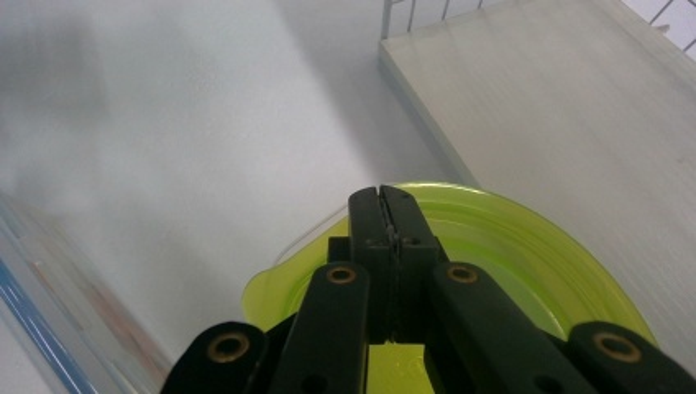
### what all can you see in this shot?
a black gripper, a yellow-green bowl-like dish, a pale wooden board, some white wire grid and a clear item with a blue stripe on a white surface.

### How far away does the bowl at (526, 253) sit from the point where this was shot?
about 14.3 cm

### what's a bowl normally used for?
it's normally used for holding or serving food.

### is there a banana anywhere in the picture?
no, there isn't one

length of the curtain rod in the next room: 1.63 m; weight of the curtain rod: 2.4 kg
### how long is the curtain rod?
1.63 m

